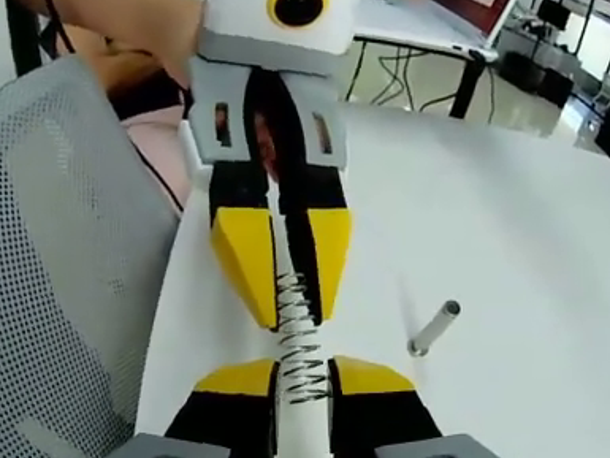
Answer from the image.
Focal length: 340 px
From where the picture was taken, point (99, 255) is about 7.9 inches away.
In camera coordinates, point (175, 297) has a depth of 9.2 inches.
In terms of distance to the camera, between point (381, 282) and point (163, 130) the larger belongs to point (163, 130).
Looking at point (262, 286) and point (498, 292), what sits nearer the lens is point (262, 286).
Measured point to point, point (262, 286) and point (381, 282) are 6.6 inches apart.
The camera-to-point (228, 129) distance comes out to 5.5 inches.
